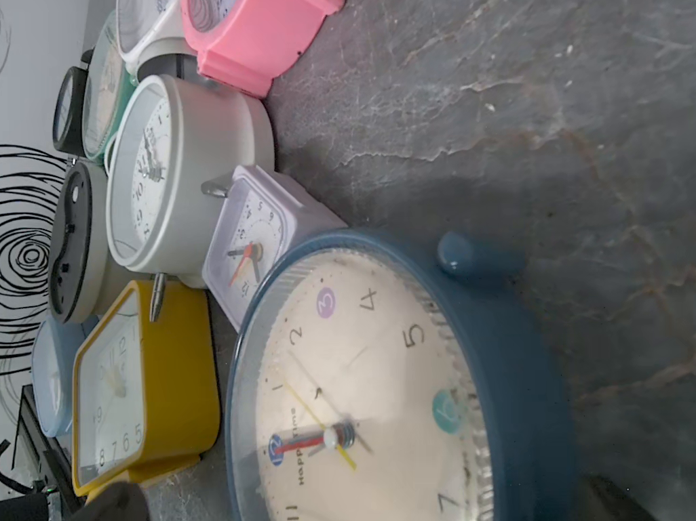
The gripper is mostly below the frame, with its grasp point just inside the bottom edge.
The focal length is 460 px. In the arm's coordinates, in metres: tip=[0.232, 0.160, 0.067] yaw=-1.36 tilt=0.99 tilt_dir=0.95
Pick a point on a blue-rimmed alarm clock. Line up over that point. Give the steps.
Blue-rimmed alarm clock: at (382, 444)
Spot straight below the gripper: (448, 474)
Error right in the picture ≈ -0.024 m
Error up in the picture ≈ 0.003 m
Picture right, in the arm's axes = (cos(yaw), sin(yaw)) = (cos(-1.36), sin(-1.36)) = (0.209, -0.978)
Picture up, in the arm's axes = (-sin(yaw), cos(yaw)) = (0.978, 0.209)
Move = error right · picture right + error up · picture up = -0.024 · (0.209, -0.978) + 0.003 · (0.978, 0.209) = (-0.002, 0.024) m
New position = tip + move = (0.232, 0.160) + (-0.002, 0.024) = (0.230, 0.184) m
Distance to move = √((-0.002)² + 0.024²) = 0.024 m
Lined up before moving (within 0.02 m)? 0.024 ≥ 0.02, so no
